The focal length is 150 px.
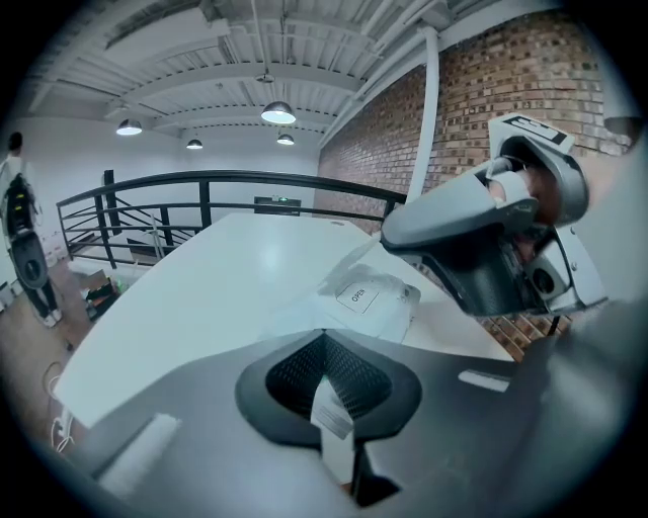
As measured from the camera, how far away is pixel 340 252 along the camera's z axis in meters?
0.412

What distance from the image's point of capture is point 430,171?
932 mm

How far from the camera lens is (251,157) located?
461.0 cm

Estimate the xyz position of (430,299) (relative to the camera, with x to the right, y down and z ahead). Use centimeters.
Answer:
(20.8, 8.6, 25.7)

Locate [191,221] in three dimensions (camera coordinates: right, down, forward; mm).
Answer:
(-4730, -1254, 4379)

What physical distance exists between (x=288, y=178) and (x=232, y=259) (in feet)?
2.707

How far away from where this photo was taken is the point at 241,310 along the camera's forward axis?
18.5 cm

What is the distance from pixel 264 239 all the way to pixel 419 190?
1038 millimetres

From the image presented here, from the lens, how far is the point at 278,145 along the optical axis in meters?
4.720

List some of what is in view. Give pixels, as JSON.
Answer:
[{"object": "lid", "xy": [354, 268]}, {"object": "brick wall", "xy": [487, 91]}]

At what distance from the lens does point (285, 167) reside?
16.870ft

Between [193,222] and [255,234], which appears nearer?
[255,234]

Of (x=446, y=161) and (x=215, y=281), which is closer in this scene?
(x=215, y=281)

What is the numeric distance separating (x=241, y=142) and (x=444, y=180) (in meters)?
6.205

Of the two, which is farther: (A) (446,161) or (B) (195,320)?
(A) (446,161)

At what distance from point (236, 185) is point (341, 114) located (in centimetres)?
433.4

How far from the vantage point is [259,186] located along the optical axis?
5.223 meters

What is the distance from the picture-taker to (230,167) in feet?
14.818
